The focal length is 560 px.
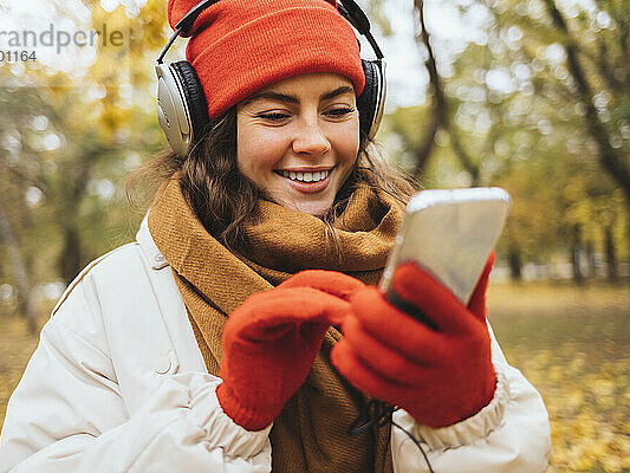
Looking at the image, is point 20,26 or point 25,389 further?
point 20,26

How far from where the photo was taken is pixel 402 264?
0.73 metres

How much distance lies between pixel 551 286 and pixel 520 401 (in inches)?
486

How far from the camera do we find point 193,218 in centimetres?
139

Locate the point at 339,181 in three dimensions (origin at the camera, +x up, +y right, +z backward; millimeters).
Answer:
(149, 67, -1523)

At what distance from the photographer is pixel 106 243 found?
9880 millimetres

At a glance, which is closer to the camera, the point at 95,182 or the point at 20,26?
the point at 20,26

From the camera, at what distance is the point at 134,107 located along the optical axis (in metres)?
7.80

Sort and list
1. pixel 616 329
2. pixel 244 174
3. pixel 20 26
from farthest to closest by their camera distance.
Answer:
pixel 616 329 > pixel 20 26 > pixel 244 174

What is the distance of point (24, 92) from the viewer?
7.03 metres

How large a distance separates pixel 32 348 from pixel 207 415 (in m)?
8.04

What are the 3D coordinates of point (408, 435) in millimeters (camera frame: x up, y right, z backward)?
(-359, 168, -1015)

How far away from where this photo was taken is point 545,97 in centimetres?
779

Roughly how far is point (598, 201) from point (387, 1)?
3.78 meters

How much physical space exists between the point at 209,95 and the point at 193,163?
0.63ft

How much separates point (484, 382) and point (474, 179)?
10090mm

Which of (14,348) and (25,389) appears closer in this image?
(25,389)

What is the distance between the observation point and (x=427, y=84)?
32.2ft

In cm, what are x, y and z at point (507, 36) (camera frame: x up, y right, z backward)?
(289, 278, -814)

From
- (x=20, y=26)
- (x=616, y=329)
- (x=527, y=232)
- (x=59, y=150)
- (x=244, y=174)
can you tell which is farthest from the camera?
(x=527, y=232)

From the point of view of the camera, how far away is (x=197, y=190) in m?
1.50

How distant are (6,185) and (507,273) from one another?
1523 centimetres

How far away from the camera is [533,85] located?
26.6 feet
